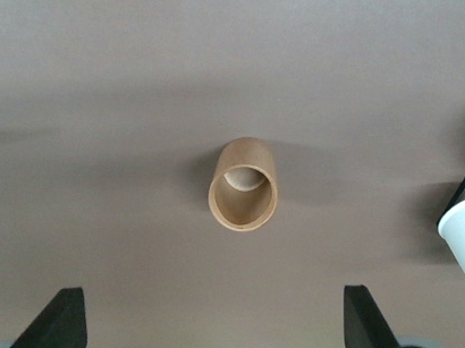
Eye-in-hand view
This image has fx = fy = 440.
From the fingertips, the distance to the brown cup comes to 444 mm.
